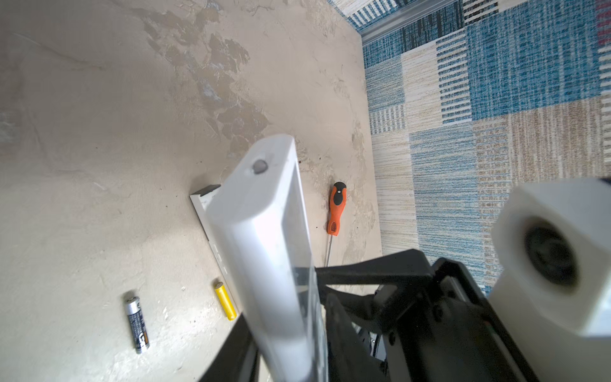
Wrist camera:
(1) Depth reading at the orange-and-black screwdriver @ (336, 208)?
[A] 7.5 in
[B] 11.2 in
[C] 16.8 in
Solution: C
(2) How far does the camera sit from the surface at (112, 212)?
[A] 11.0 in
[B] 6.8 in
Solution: B
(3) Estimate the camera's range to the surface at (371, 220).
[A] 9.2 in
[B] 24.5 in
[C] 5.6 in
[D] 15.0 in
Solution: B
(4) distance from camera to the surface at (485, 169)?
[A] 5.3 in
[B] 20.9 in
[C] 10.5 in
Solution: B
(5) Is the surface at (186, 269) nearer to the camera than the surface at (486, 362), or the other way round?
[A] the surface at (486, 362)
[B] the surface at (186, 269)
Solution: A
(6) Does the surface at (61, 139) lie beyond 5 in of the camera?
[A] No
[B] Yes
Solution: B
